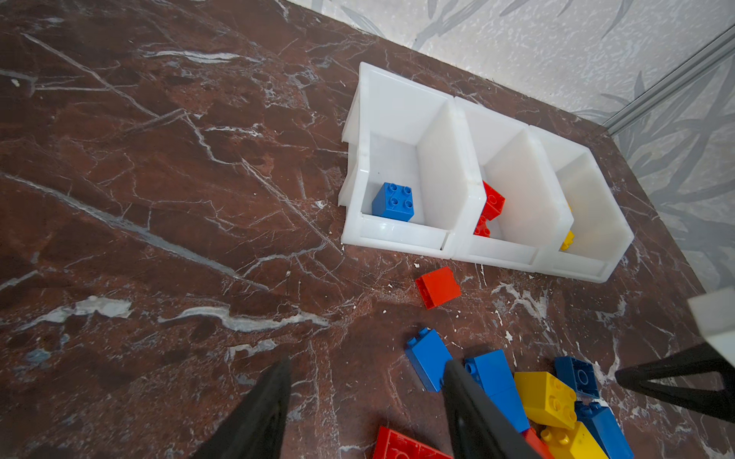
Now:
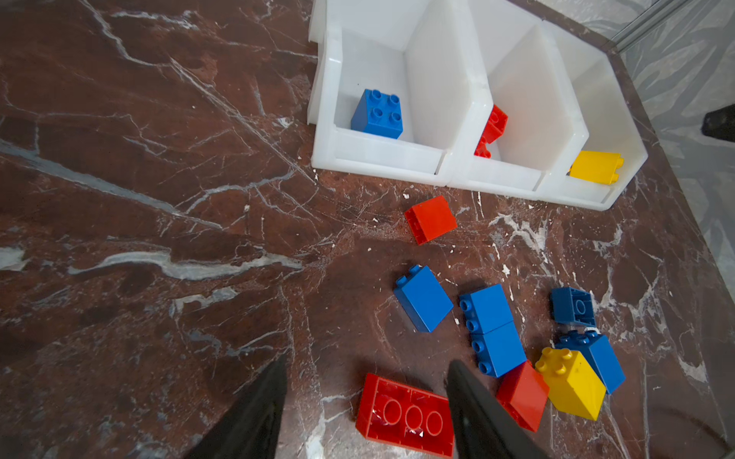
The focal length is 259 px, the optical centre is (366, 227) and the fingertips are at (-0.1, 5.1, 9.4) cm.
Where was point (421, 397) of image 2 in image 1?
[429, 455]
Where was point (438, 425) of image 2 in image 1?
out of view
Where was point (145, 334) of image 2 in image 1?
[205, 375]
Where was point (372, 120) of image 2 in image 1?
[389, 207]
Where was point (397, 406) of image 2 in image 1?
[406, 457]
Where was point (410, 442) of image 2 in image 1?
out of view
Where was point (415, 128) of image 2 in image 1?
[425, 207]
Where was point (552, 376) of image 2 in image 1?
[556, 446]
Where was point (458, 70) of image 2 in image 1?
[457, 170]
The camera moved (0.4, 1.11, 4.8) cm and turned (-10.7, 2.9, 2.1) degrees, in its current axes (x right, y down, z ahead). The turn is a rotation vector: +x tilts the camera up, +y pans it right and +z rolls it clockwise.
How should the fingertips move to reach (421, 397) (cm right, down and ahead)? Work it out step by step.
In image 1: (429, 455)
Lens distortion: small, but non-square pixels can throw off triangulation
Depth ≈ 18.0 cm
Right of the camera ≈ 3.9 cm
Down from the camera ≈ 11.1 cm
Offset = (right, down, depth) - fingertips = (3.9, 11.1, 18.0) - (-0.1, 5.1, 9.4) = (4.0, 6.0, 8.6) cm
Between the fingers? no
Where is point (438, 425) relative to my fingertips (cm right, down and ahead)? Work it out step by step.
In image 1: out of view, so can't triangulate
Depth ≈ 17.4 cm
Right of the camera ≈ 4.8 cm
Down from the camera ≈ 12.5 cm
Offset = (right, down, depth) - fingertips = (4.8, 12.5, 17.4) - (-0.1, 5.1, 9.4) = (4.9, 7.4, 8.0) cm
Between the fingers? no
